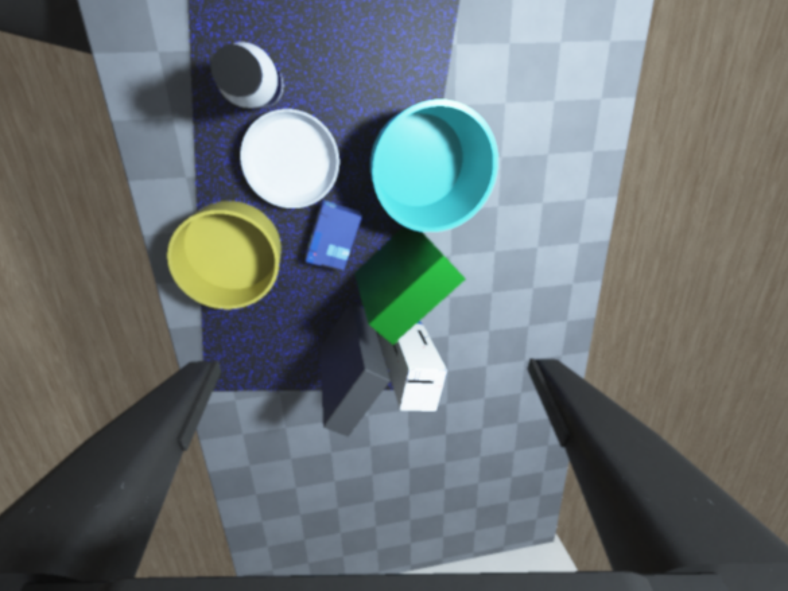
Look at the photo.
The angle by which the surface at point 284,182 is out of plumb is 90 degrees.
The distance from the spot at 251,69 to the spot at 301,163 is 14.3 cm.
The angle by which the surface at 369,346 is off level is 90 degrees.
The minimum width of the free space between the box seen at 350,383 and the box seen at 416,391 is 1.2 cm.
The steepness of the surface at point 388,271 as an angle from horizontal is 90 degrees.
